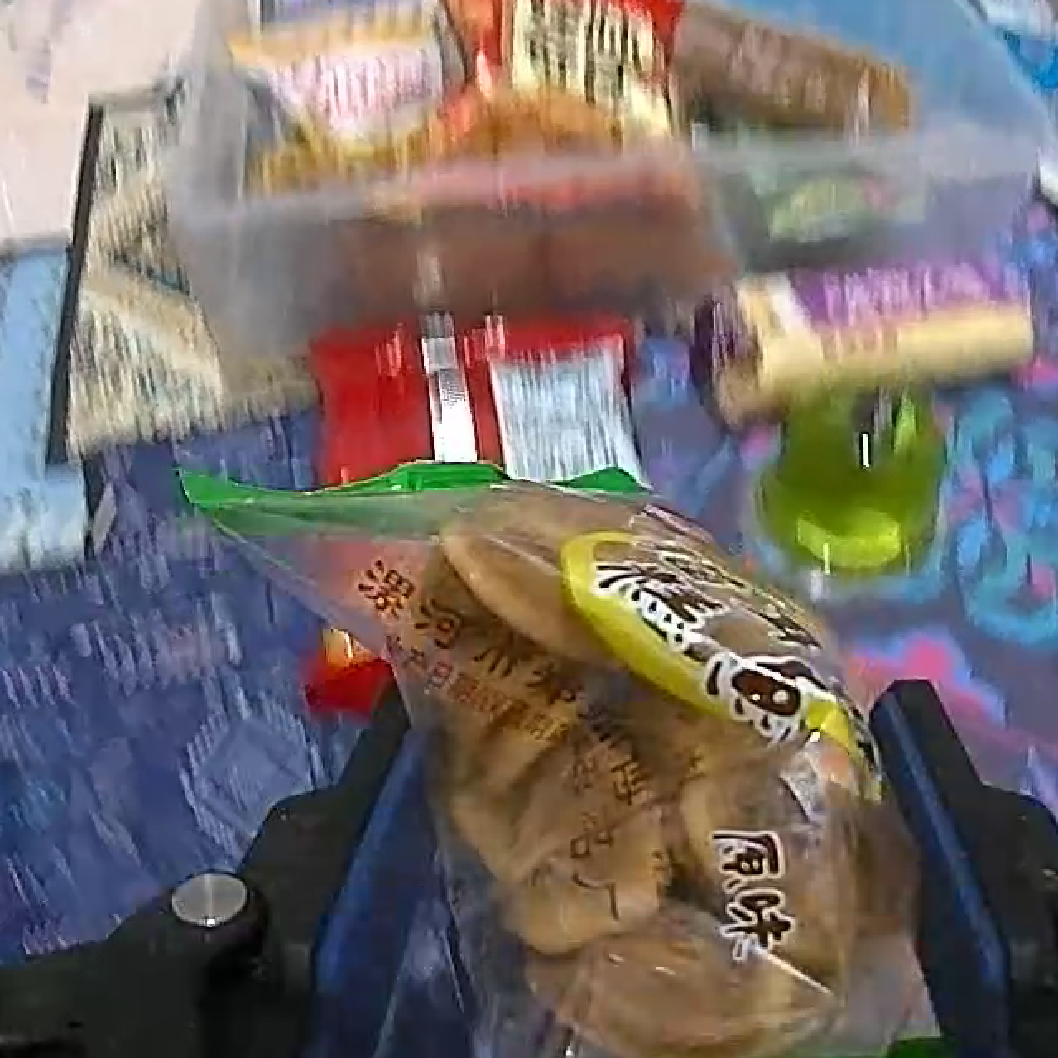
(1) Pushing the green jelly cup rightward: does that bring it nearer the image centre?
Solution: No
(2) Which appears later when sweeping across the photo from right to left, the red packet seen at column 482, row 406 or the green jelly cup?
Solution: The red packet
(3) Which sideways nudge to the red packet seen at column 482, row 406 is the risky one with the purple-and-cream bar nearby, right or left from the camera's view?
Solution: Right
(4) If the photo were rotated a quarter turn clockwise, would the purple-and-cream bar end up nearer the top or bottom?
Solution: Bottom
